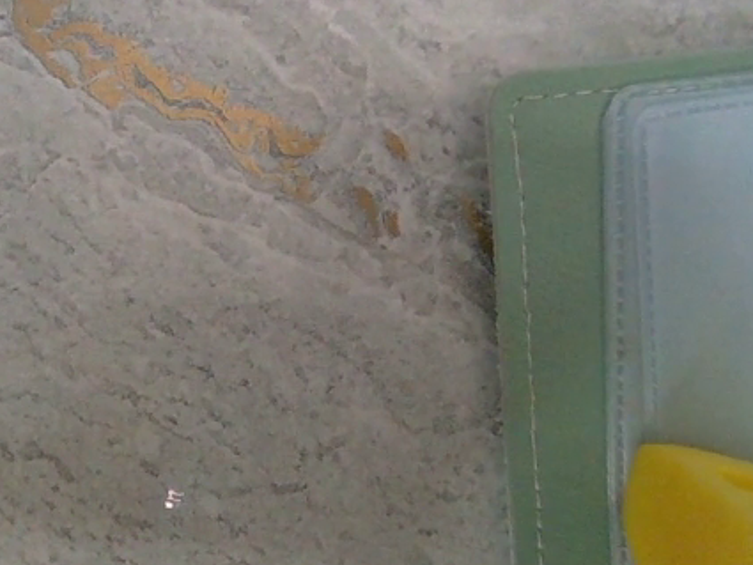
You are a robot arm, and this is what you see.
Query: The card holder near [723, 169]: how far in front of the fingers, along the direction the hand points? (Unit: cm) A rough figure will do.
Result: 1 cm
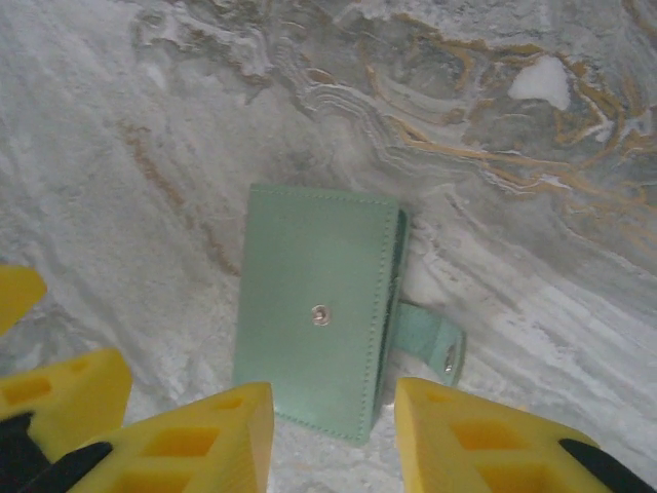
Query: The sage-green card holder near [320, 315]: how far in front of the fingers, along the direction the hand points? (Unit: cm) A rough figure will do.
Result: 7 cm
